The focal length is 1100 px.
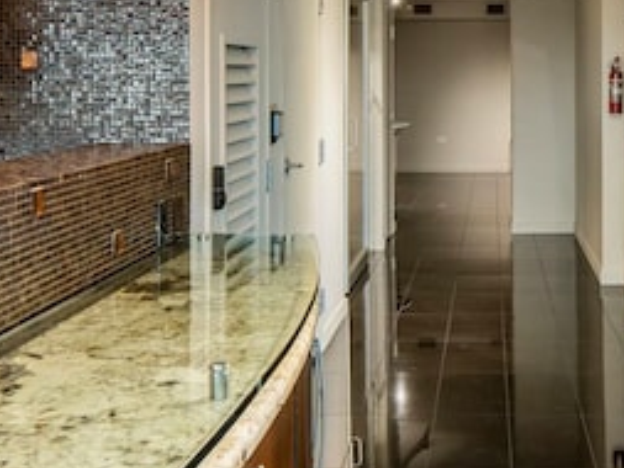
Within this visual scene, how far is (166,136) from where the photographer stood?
394cm

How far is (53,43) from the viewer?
401 centimetres

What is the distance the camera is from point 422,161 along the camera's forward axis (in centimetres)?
1794

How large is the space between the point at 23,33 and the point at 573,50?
7584 mm

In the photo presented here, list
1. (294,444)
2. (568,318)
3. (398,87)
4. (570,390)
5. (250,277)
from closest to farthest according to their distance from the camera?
(294,444), (250,277), (570,390), (568,318), (398,87)

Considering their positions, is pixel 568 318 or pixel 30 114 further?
pixel 568 318

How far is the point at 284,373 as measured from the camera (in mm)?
2212

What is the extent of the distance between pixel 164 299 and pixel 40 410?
3.00 feet

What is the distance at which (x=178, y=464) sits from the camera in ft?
5.27

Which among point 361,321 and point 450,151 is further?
point 450,151

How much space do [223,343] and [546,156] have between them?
8.92 m

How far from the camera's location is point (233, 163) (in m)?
4.48

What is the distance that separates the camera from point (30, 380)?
6.80ft

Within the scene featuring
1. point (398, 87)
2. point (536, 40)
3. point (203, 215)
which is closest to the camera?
point (203, 215)

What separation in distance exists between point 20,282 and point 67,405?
689 millimetres

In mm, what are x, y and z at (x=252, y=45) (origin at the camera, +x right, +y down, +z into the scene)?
(-249, -807, 4735)

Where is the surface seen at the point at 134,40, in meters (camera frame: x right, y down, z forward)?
(-0.62, -0.68, 3.94)

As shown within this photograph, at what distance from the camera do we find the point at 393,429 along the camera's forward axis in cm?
496

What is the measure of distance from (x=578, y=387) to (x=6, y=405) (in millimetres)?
4048

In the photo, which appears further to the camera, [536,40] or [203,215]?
[536,40]

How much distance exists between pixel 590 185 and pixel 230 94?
17.5 ft

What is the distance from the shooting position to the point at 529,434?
4.80m

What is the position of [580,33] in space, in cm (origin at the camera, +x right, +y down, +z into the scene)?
(250, -187, 999)
